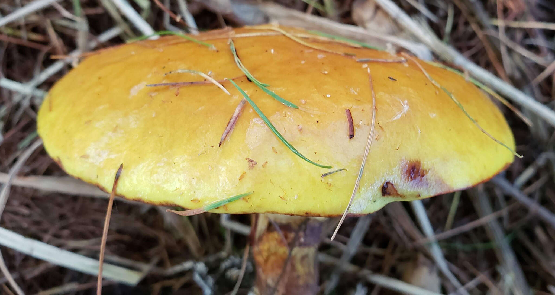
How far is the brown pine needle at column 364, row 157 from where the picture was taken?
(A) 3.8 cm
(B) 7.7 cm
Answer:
(B)
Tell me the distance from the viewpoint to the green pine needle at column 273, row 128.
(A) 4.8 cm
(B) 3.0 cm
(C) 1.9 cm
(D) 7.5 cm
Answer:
(D)
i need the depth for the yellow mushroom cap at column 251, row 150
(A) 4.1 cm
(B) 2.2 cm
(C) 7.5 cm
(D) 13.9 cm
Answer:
(C)
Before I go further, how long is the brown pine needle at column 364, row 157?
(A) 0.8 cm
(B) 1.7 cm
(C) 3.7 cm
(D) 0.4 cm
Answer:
(C)
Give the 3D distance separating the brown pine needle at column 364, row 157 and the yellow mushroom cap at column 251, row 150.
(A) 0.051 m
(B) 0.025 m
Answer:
(B)
